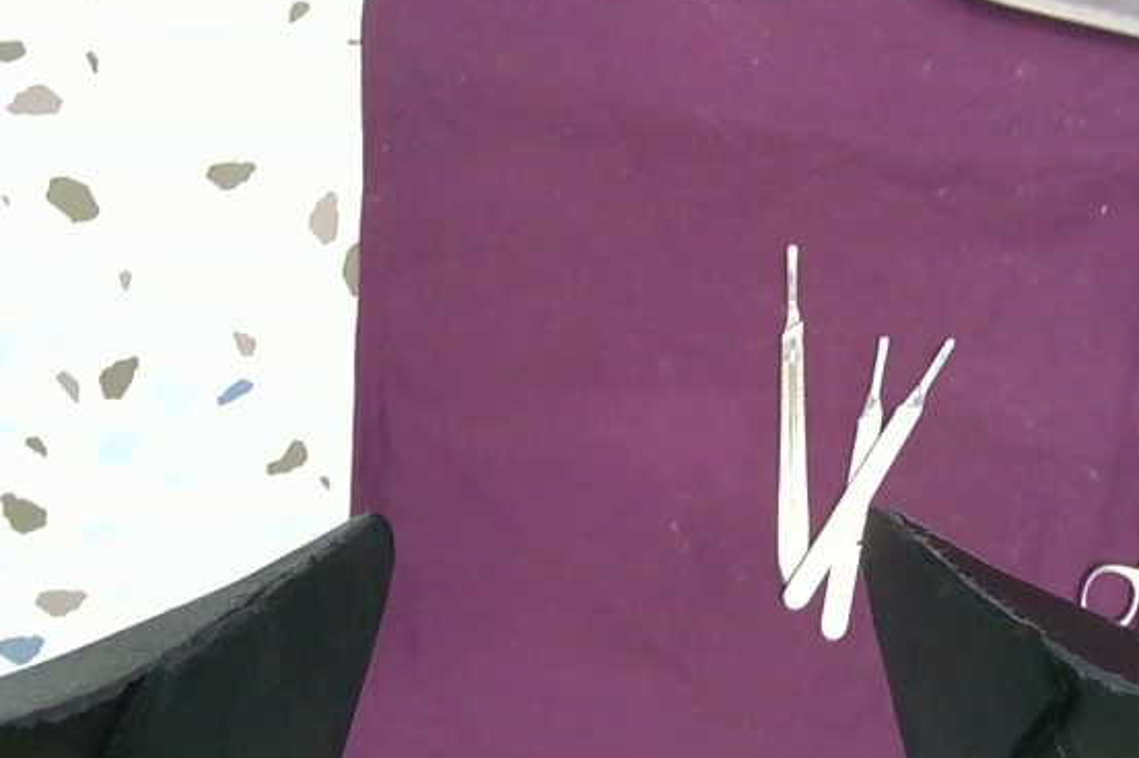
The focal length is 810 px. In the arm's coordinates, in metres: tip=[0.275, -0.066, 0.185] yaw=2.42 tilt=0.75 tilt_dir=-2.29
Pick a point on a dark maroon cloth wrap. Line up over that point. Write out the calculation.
Dark maroon cloth wrap: pixel (633, 93)
Spot straight below the gripper: (643, 412)
Gap right in the image ≈ -0.005 m
Gap up in the image ≈ 0.124 m
Image right, in the arm's axes = (cos(yaw), sin(yaw)) = (cos(2.42), sin(2.42)) = (-0.751, 0.661)
Image up, in the arm's axes = (-sin(yaw), cos(yaw)) = (-0.661, -0.751)
Move = gap right × image right + gap up × image up = -0.005 × (-0.751, 0.661) + 0.124 × (-0.661, -0.751) = (-0.078, -0.096) m
New position = tip + move = (0.275, -0.066) + (-0.078, -0.096) = (0.197, -0.162) m
Length of the move = √((-0.078)² + (-0.096)²) = 0.124 m
Already lined up (within 0.02 m)? 0.124 ≥ 0.02, so no
